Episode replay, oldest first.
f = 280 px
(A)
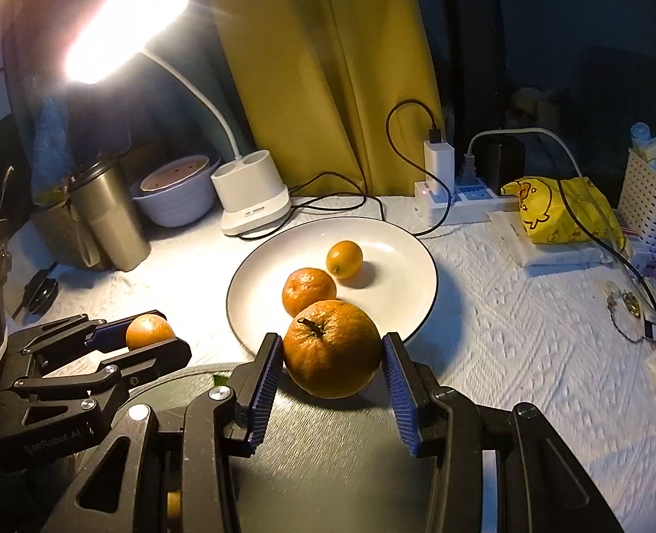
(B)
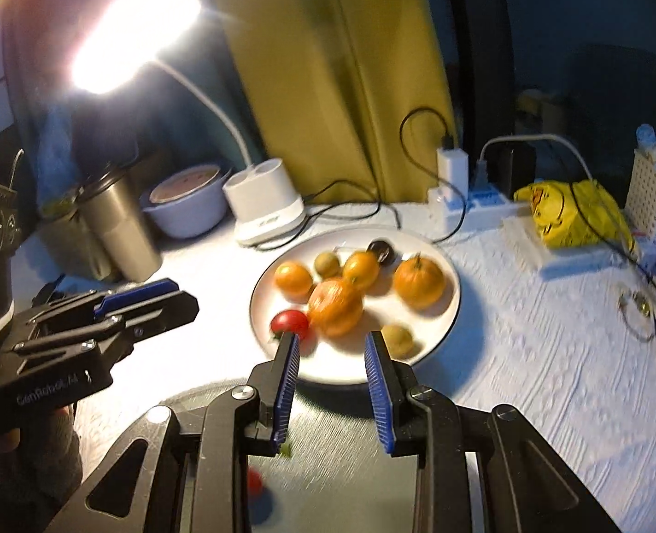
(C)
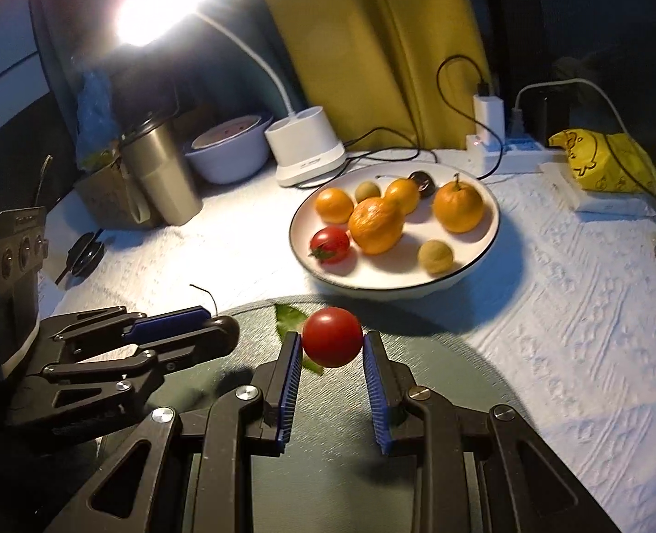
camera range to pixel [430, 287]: 6.5 in
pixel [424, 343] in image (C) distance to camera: 6.4 in
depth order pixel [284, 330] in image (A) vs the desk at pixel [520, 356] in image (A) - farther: pixel [284, 330] in image (A)
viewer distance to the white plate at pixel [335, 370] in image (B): 8.0 in
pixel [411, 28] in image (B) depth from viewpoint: 7.9 in
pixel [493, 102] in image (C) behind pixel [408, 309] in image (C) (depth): 2.1 in
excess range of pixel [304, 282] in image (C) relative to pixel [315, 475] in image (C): 4.5 in
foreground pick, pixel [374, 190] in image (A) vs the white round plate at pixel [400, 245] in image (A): the white round plate at pixel [400, 245] in image (A)
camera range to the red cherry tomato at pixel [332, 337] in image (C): 4.5 in
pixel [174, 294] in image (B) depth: 5.3 in
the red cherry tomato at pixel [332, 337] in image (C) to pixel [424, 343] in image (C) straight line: 3.1 in
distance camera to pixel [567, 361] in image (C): 4.7 in
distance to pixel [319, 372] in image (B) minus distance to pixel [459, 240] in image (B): -3.5 in
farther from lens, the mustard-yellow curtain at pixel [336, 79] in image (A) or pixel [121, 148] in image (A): pixel [121, 148] in image (A)
